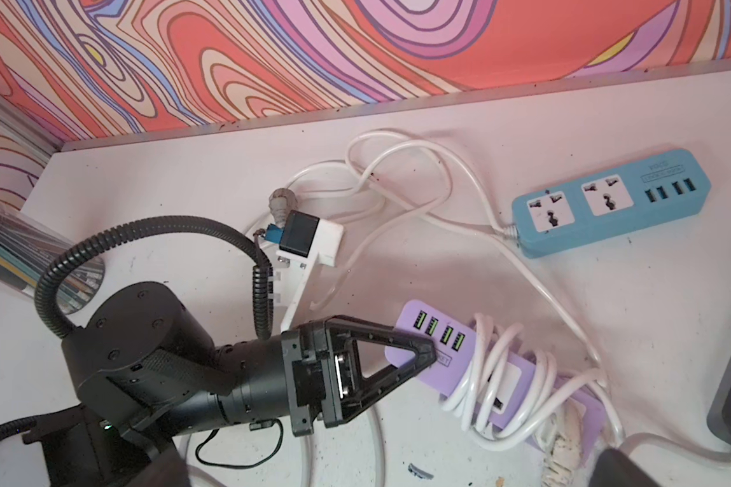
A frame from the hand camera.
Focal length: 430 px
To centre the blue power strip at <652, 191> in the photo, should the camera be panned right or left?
right
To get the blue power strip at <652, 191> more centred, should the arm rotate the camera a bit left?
no
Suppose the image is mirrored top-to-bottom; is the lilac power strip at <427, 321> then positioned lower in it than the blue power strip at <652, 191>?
no
